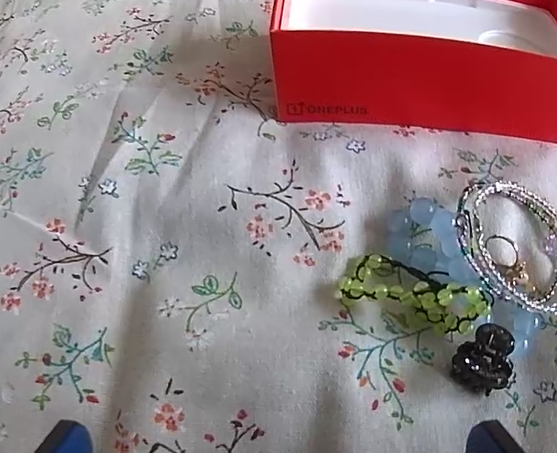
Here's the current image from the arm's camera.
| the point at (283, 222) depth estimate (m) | 0.19 |
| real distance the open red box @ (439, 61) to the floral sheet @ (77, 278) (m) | 0.19 |
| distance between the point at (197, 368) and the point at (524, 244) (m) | 0.15 |
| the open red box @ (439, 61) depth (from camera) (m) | 0.19 |
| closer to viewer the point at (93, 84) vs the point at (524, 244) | point at (524, 244) |
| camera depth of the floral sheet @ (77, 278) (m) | 0.18 |
